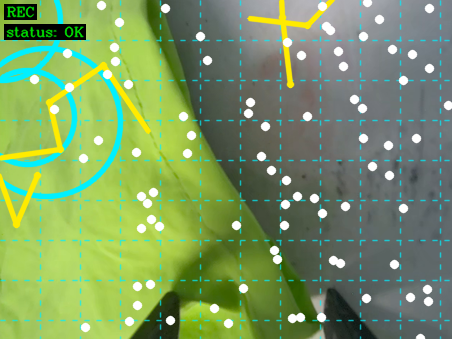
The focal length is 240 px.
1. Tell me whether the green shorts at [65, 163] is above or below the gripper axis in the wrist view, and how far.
3.0 cm up
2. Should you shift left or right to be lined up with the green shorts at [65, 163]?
left
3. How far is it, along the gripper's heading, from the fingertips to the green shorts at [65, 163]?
5.2 cm
